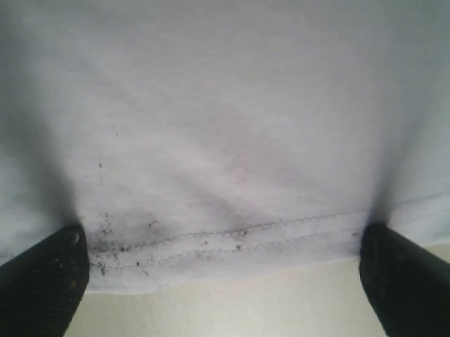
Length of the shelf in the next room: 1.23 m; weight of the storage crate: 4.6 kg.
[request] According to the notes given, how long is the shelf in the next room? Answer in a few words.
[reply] 1.23 m long
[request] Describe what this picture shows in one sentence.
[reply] A pale piece of fabric with a stitched hem and scattered dark specks lies on a light beige surface, with two dark gripper tips at the lower corners.
[request] How close are the fingertips to the stitched hem seen at [232, 233], distance-wise?
[reply] 6 mm.
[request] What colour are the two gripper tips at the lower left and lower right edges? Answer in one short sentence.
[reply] The gripper tips are black.
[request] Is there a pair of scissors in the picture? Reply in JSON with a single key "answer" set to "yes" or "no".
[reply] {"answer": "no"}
